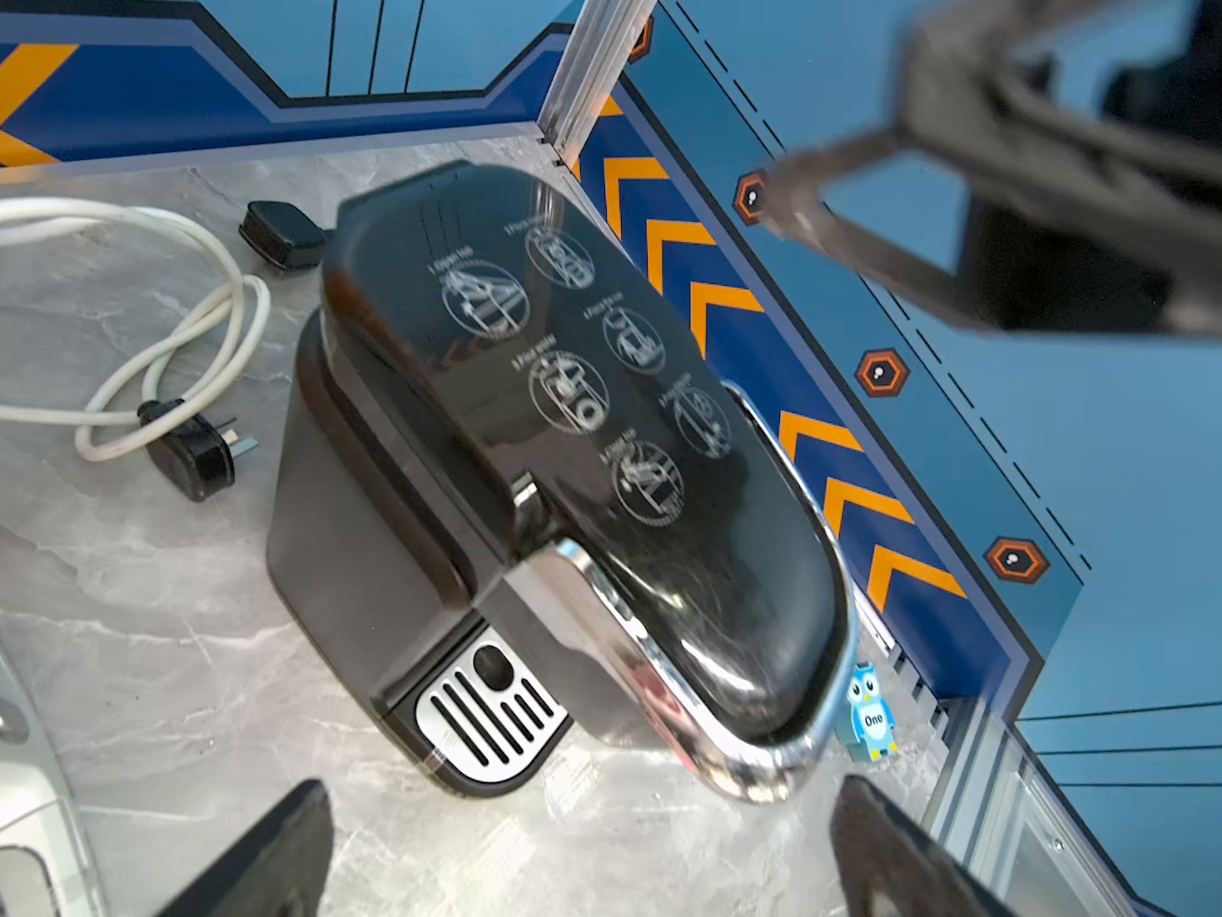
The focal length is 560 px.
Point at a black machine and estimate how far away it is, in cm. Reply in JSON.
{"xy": [551, 539], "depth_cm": 14.4}
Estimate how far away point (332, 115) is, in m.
0.468
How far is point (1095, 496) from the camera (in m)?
0.448
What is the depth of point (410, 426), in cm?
14.8
